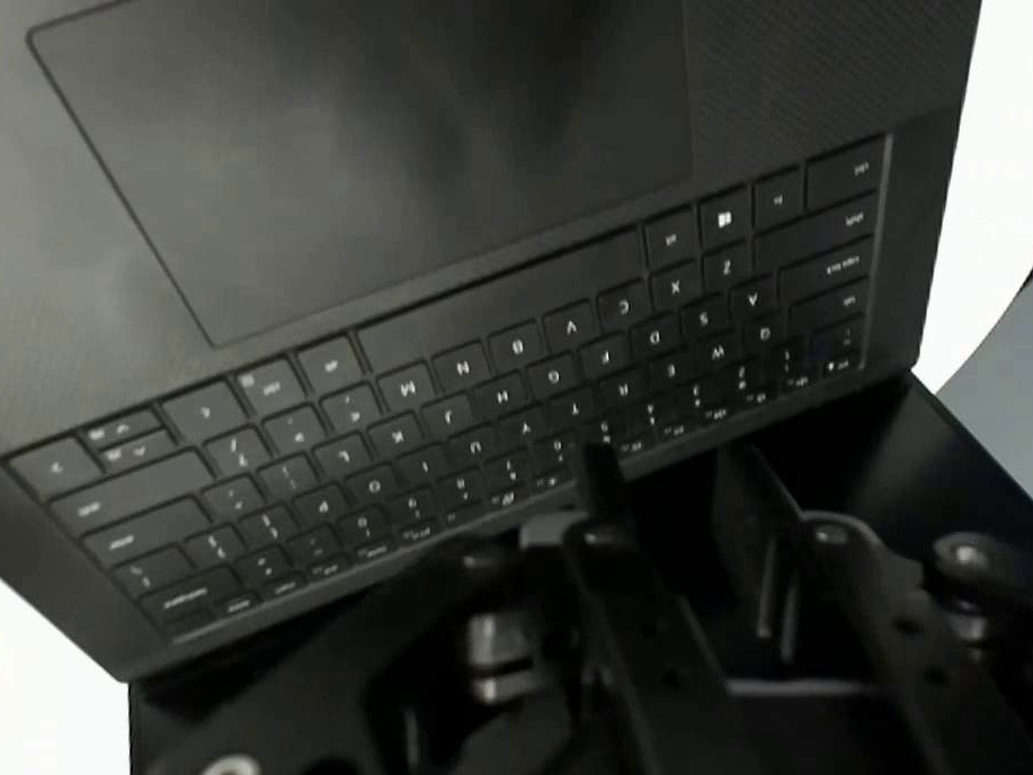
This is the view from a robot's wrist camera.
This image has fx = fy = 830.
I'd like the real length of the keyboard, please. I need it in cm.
28.8 cm.
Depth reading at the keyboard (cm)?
27.5 cm.
